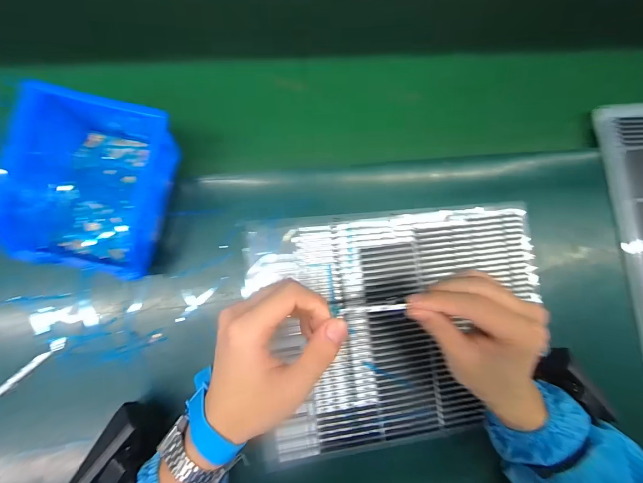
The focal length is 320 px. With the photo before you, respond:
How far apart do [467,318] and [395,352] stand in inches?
4.58

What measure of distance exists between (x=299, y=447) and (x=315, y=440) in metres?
0.02

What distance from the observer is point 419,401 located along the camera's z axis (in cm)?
33.2

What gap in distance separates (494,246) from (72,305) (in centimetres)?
43.5

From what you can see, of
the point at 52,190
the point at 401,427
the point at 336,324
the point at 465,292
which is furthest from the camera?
the point at 401,427

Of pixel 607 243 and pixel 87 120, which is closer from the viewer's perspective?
pixel 87 120

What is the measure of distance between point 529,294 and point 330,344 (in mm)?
263

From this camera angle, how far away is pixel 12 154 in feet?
0.81

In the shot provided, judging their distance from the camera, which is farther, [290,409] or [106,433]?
[106,433]

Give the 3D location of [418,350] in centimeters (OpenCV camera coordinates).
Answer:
(9.9, 11.1, 33.0)

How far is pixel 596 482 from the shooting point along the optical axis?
0.917 ft

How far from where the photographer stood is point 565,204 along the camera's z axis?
378 millimetres

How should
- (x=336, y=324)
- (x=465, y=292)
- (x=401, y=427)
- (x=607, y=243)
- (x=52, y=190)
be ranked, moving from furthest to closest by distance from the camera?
(x=607, y=243), (x=401, y=427), (x=52, y=190), (x=465, y=292), (x=336, y=324)

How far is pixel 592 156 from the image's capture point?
380mm

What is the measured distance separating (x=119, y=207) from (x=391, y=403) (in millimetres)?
327

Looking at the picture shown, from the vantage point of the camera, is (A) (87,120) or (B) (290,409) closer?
(B) (290,409)

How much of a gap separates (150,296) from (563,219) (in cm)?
45.9

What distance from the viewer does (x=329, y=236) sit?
1.112ft

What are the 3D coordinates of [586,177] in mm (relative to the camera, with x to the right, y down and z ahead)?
(309, -74, 379)

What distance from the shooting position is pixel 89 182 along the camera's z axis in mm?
299

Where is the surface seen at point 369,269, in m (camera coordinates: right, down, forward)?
(0.051, 0.030, 0.341)

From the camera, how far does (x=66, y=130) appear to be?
28.1 cm

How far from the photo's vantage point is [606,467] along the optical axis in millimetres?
281
